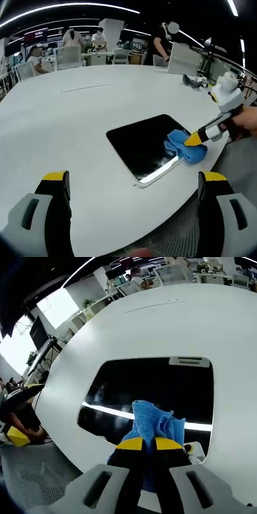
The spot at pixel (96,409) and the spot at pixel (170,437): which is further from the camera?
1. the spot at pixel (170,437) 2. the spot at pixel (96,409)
2.

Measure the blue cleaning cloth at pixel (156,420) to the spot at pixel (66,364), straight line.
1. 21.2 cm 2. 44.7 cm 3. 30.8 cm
2.

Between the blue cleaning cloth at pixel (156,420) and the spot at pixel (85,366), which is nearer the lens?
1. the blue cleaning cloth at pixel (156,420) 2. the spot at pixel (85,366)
1.

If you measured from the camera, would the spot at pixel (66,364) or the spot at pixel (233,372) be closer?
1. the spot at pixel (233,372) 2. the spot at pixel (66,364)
1.

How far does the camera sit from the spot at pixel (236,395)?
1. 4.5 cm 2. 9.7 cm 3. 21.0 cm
2.

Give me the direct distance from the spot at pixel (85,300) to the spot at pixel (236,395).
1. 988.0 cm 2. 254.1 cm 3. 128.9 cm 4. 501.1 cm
4.

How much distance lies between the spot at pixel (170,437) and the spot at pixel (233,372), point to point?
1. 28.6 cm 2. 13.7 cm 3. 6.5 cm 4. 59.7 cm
2.

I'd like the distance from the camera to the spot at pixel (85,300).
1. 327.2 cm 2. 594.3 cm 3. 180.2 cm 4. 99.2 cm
1.

